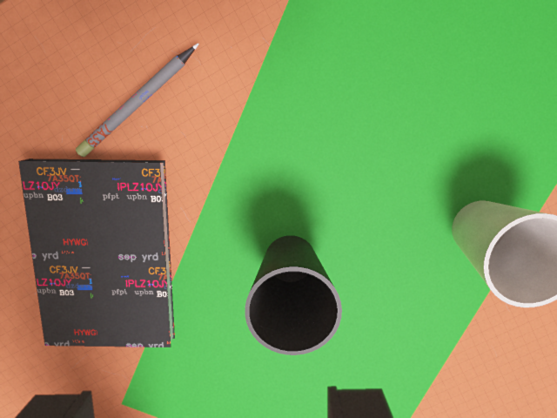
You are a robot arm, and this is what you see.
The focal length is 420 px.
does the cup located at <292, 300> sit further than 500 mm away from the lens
Nope.
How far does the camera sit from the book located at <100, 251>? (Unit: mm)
About 368 mm.
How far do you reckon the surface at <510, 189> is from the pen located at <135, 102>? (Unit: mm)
About 331 mm.
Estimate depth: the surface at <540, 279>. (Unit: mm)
About 319 mm.
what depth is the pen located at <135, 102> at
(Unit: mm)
About 343 mm.
